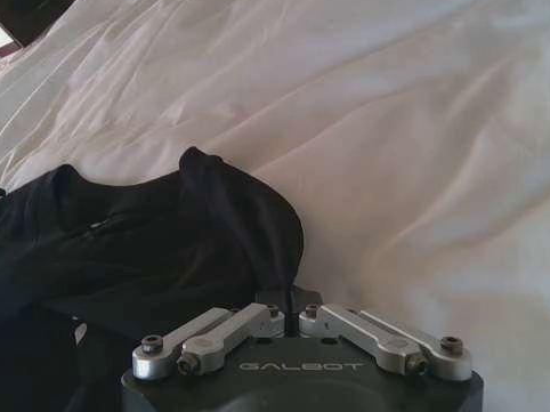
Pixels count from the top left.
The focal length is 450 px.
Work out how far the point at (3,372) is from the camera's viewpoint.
28.6 centimetres
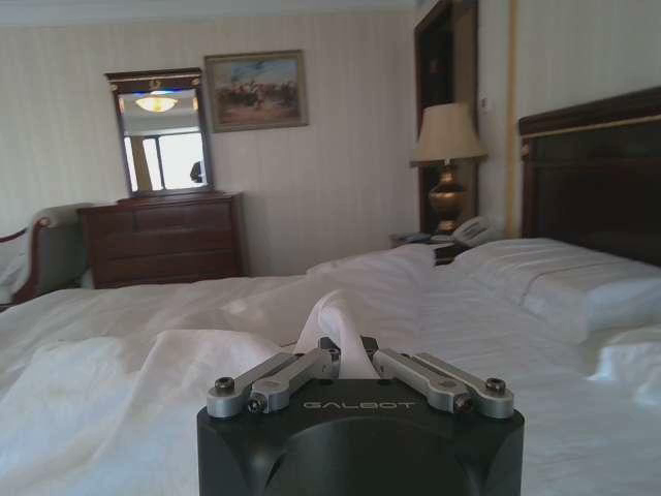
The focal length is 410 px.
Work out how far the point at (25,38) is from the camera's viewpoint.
309.3 centimetres
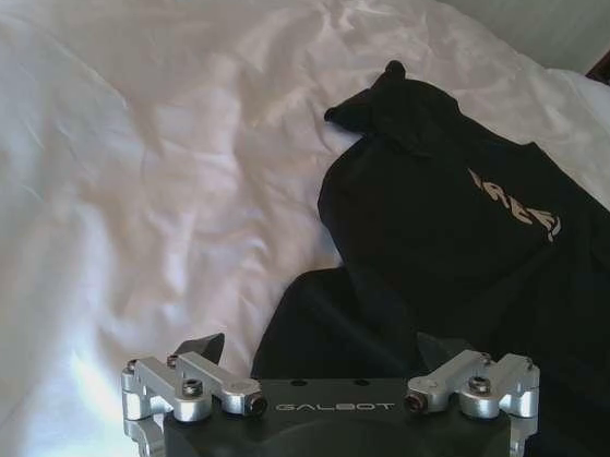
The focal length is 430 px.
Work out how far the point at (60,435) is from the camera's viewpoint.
20.5 centimetres
